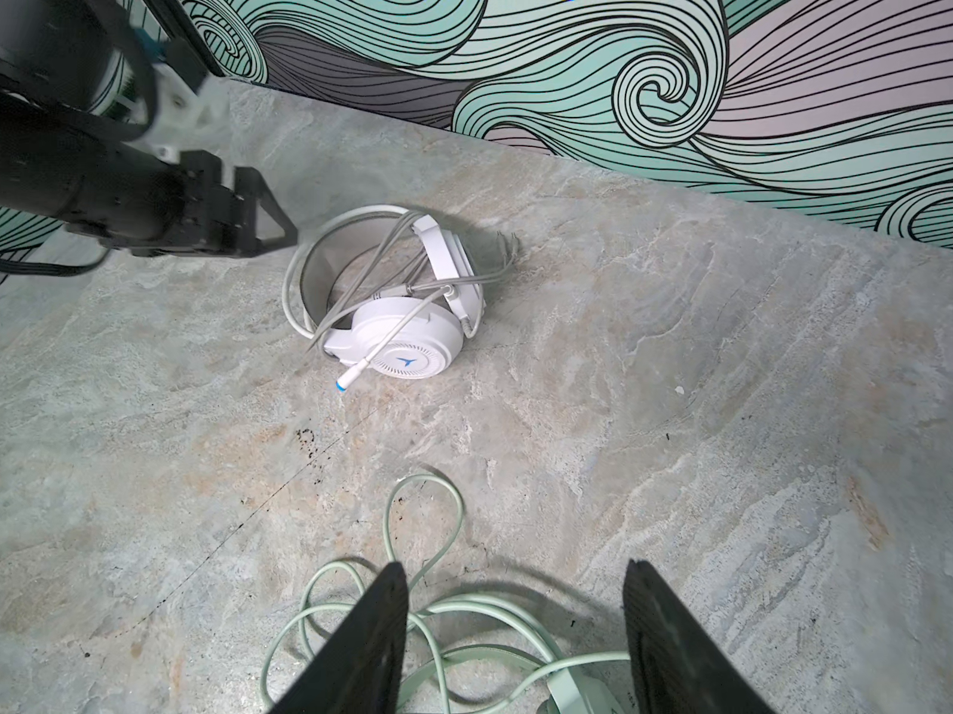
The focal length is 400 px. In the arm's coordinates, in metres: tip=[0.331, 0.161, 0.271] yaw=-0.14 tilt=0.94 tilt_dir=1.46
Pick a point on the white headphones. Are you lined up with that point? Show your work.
White headphones: pixel (392, 314)
Spot straight below the gripper: (523, 576)
Gap right in the picture: about -0.103 m
Gap up in the picture: about 0.179 m
Picture right, in the arm's axes = (cos(yaw), sin(yaw)) = (cos(-0.14), sin(-0.14)) = (0.990, -0.140)
Picture up, in the arm's axes = (-sin(yaw), cos(yaw)) = (0.140, 0.990)
Move = gap right * picture right + gap up * picture up = -0.103 * (0.990, -0.140) + 0.179 * (0.140, 0.990) = (-0.077, 0.192) m
Goal = tip + move = (0.331, 0.161) + (-0.077, 0.192) = (0.254, 0.353) m
Length of the move = sqrt((-0.077)^2 + 0.192^2) = 0.207 m
Lined up (within 0.02 m)? 0.207 >= 0.02, so no
